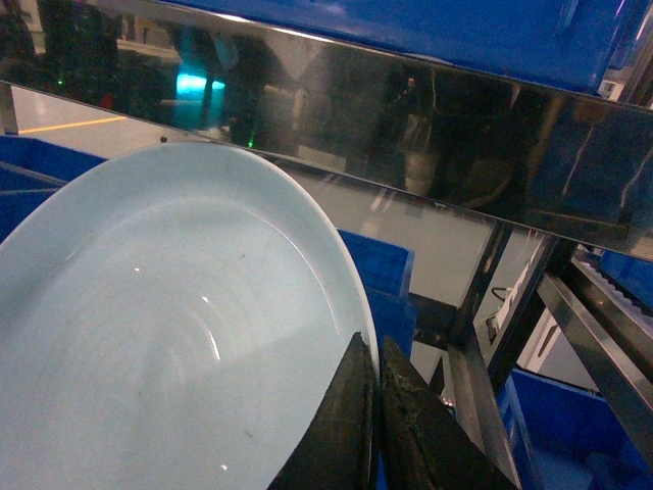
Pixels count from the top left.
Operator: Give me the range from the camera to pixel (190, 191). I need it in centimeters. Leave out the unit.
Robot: 15.0
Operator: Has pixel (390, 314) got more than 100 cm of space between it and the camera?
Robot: Nope
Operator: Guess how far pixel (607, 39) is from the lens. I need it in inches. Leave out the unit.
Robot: 5.5
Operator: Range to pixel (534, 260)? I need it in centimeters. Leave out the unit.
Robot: 83.5
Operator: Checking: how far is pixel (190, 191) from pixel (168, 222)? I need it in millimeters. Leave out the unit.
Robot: 15
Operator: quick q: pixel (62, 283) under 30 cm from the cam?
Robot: Yep
